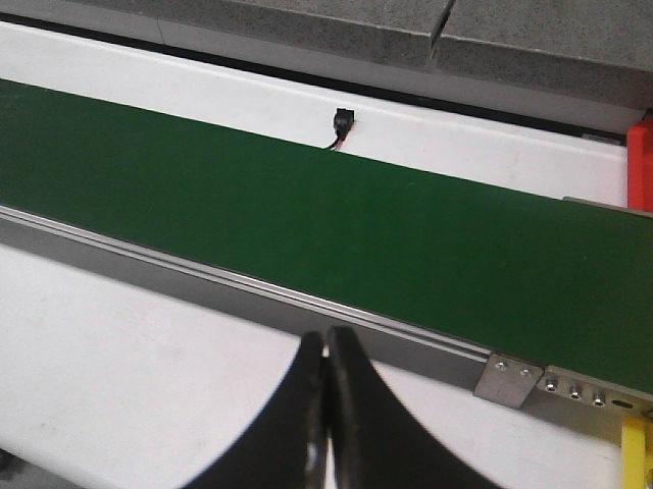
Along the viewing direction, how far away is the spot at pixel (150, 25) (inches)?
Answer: Approx. 26.2 inches
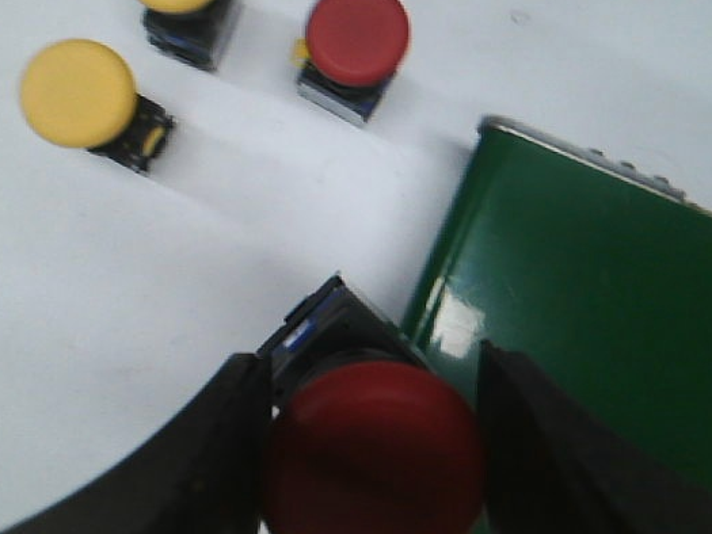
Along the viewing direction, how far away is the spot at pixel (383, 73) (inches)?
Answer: Approx. 9.4 inches
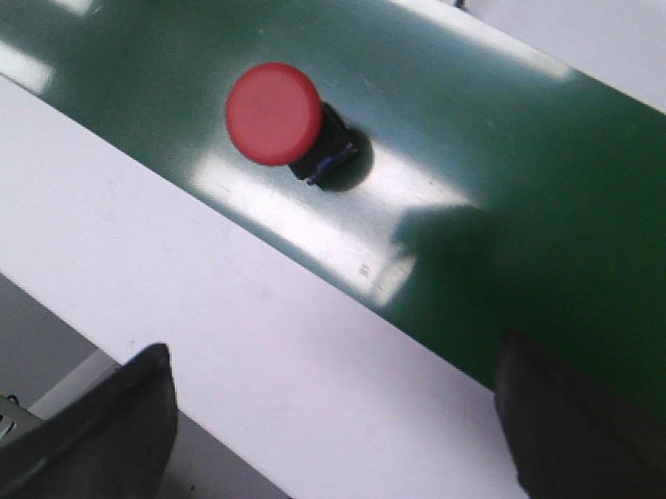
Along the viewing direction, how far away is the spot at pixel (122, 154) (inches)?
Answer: Approx. 14.4 inches
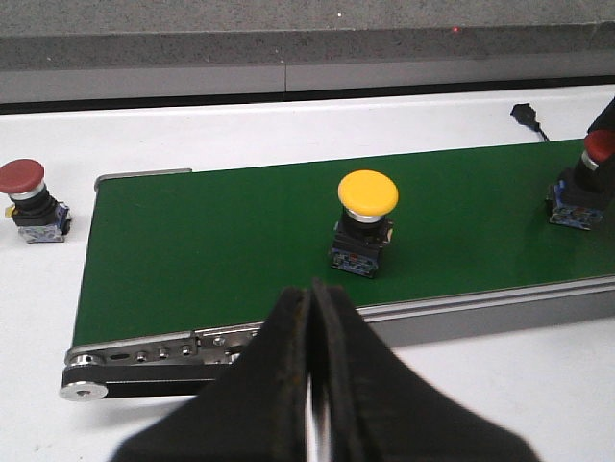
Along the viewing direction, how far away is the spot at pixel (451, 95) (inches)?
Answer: Approx. 24.0 inches
